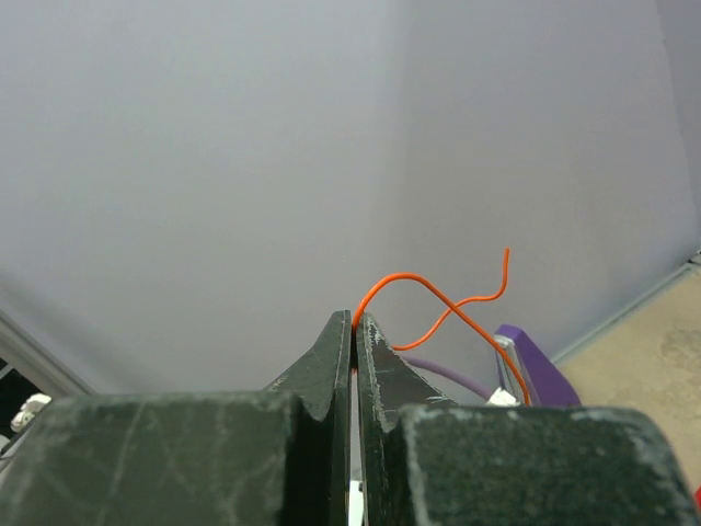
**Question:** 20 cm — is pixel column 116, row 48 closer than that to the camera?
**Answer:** No.

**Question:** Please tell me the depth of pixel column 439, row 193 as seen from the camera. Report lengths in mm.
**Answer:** 678 mm.

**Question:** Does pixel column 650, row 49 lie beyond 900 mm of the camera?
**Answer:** No.

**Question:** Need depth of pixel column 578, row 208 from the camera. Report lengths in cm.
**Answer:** 75.1 cm.

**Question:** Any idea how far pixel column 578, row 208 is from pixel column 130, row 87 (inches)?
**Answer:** 28.1 in.

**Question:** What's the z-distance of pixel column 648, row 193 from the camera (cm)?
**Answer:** 77.8 cm.

